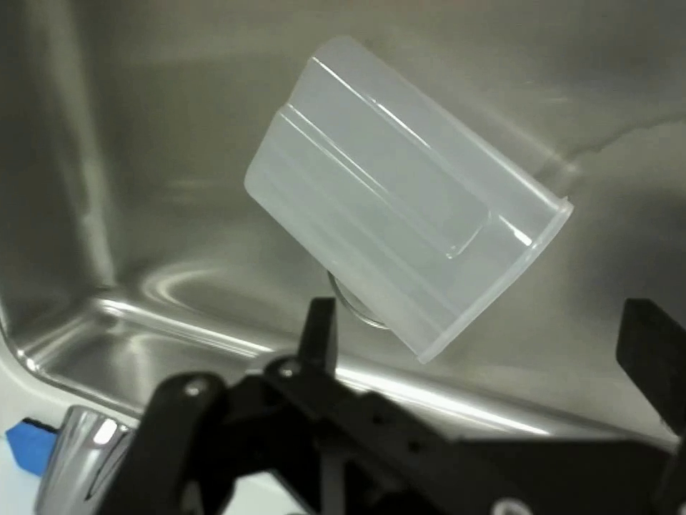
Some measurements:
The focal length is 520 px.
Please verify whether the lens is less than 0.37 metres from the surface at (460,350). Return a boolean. False
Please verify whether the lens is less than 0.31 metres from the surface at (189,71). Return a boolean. False
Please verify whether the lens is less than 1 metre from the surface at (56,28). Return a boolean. True
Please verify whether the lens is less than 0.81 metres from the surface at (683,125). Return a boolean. True
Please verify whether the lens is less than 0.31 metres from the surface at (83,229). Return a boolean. False
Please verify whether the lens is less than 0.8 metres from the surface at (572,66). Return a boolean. True
